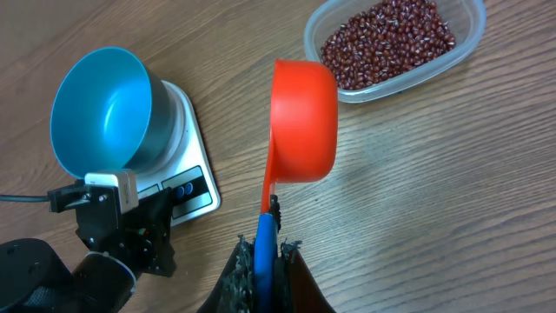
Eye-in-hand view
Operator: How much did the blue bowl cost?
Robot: Can't tell from the photo.
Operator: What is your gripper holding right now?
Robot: My gripper is holding a red scoop by its blue handle.
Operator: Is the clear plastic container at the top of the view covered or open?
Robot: The clear plastic container is open, with no lid on it.
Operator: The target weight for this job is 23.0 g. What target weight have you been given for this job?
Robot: The target weight is 23.0 g.
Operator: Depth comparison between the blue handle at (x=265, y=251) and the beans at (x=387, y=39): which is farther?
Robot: The beans
